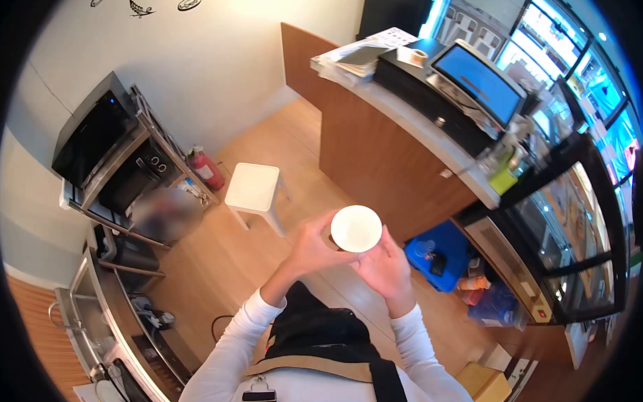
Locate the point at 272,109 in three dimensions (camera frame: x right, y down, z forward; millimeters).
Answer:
(-398, -732, 1574)

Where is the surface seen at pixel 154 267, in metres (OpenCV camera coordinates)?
(-1.235, 0.496, 1.152)

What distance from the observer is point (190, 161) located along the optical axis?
3.467 ft

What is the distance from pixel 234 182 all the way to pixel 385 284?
2.968 ft

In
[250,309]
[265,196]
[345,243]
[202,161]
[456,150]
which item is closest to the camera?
[345,243]

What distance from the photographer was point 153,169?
84.7 centimetres

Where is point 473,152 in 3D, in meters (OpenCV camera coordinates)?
(0.433, -0.137, 0.481)

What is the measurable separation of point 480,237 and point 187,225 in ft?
5.30

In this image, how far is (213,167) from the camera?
1262 mm

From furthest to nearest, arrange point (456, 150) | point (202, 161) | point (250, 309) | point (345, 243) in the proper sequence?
point (202, 161), point (456, 150), point (250, 309), point (345, 243)

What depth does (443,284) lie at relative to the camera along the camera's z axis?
3.306 feet

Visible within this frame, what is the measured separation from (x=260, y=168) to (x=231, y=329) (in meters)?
0.80

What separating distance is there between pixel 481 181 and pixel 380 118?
38.3 centimetres

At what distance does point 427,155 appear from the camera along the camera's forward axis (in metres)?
0.61

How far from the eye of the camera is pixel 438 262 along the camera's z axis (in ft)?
3.48

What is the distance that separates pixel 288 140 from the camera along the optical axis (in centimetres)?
153.2

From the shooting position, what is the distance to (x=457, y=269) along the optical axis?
1.07 meters

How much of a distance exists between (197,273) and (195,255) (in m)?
0.13

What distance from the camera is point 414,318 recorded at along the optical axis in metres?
0.31

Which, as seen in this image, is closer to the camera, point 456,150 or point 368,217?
point 368,217

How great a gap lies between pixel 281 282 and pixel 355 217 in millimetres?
159

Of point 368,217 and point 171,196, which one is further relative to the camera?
point 171,196

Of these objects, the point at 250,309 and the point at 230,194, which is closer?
the point at 250,309
